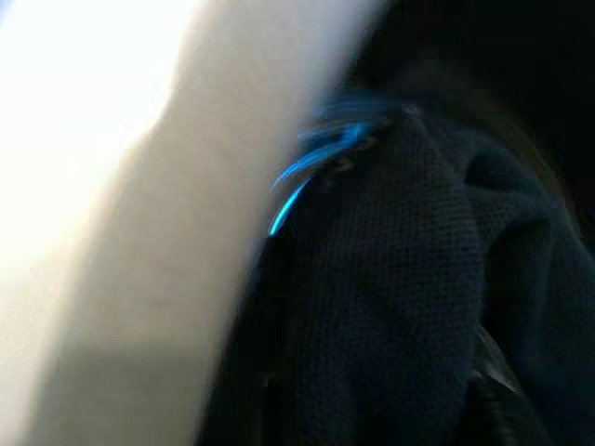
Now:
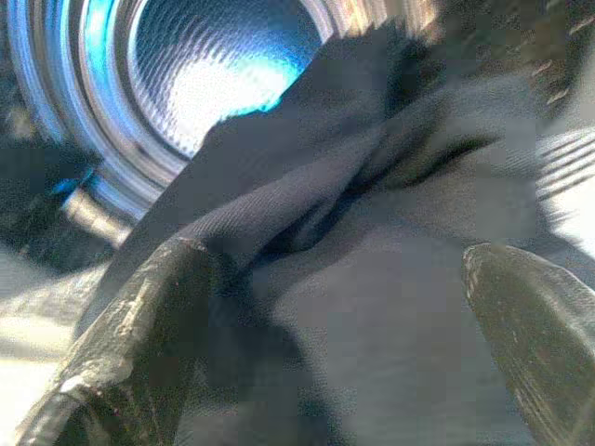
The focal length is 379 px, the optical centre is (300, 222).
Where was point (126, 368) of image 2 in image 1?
moved
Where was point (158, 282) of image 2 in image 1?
moved
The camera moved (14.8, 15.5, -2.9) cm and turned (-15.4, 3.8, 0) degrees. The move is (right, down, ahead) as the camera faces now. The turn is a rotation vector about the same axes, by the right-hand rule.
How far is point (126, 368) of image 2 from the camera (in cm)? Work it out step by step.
In image 1: it moved, so can't triangulate
Estimated depth ≈ 5.8 cm
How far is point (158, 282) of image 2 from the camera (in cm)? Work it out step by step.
In image 1: it moved, so can't triangulate
Estimated depth ≈ 7.1 cm
